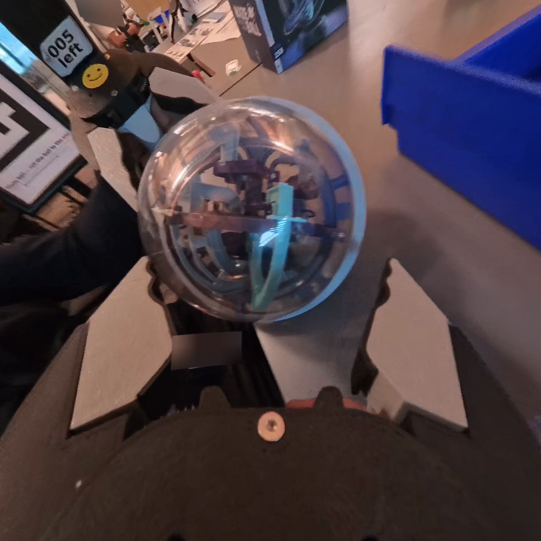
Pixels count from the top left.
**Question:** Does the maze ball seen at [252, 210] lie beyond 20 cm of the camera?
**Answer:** no

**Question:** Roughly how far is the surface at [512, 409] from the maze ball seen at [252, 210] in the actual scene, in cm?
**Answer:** 11.7 cm

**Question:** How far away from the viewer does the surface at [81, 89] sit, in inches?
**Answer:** 8.0 in

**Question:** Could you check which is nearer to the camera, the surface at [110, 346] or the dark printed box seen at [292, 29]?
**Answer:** the surface at [110, 346]

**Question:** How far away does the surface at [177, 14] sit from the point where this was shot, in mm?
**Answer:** 1069 mm

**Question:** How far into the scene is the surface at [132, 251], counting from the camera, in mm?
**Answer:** 384 mm

